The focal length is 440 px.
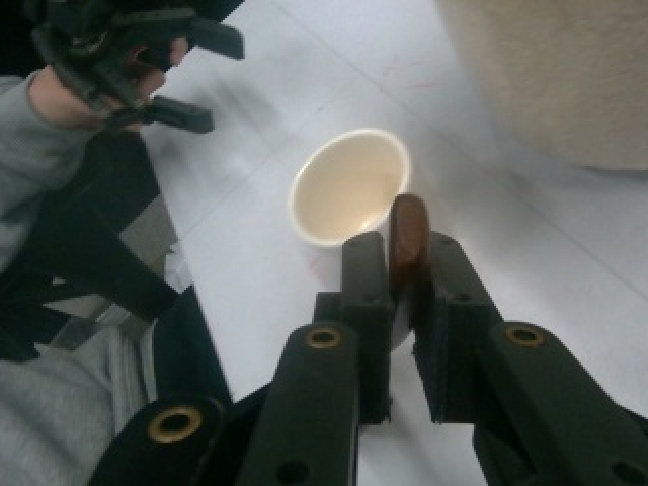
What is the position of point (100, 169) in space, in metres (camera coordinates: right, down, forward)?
(-0.228, -0.076, 0.468)

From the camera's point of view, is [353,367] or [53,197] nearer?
[353,367]

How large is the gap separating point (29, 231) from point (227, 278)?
0.821 ft

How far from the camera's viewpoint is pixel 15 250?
0.435m

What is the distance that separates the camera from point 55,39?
310 millimetres

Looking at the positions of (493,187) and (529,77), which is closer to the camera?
(529,77)

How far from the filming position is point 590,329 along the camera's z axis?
0.181 m

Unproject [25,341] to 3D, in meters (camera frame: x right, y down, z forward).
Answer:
(-0.310, 0.103, 0.481)

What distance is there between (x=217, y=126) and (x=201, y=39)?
0.279ft

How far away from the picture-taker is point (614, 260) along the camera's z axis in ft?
0.614

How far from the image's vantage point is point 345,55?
1.185 ft

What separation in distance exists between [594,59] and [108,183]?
0.467 m

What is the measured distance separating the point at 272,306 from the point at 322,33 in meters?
0.253

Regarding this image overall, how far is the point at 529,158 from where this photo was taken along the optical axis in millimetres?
231

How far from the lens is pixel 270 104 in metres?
0.386

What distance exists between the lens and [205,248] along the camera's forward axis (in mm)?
346

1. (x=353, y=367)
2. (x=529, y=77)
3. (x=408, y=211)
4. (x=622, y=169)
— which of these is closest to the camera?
(x=353, y=367)

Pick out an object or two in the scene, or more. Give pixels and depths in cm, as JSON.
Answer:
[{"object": "spoon handle", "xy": [408, 241], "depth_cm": 8.9}, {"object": "cup", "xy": [351, 189], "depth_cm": 23.9}]
